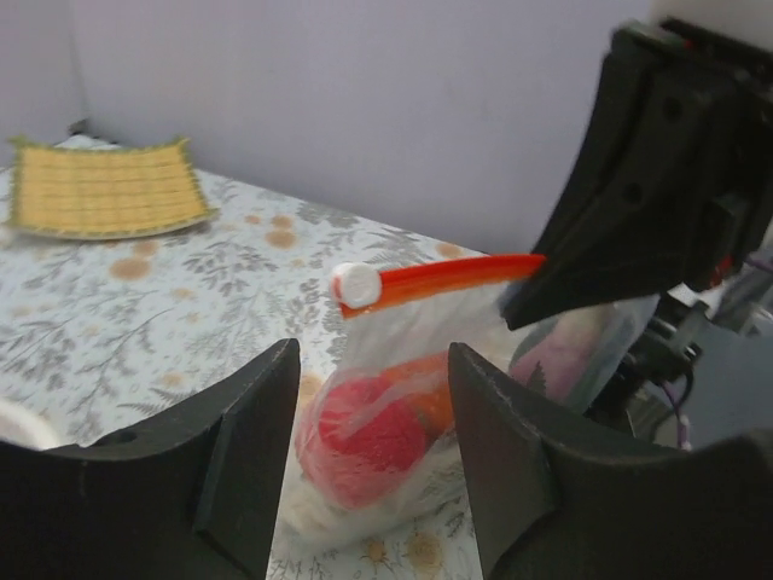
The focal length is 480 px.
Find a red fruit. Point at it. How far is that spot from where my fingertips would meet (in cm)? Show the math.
Where the fingertips would meet: at (372, 351), depth ≈ 14.9 cm
Red fruit: at (364, 447), depth ≈ 22.4 cm
Forward = object depth - fingertip depth = 22.4 - 14.9 = 7.5 cm
Right of the fingertips ≈ -0.5 cm
Down from the fingertips ≈ 5.5 cm
Straight-line distance = √(forward² + right² + down²) = √(7.5² + (-0.5)² + 5.5²) = 9.3 cm
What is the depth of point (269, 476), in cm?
10.8
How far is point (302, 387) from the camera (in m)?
0.440
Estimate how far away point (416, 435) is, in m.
0.234
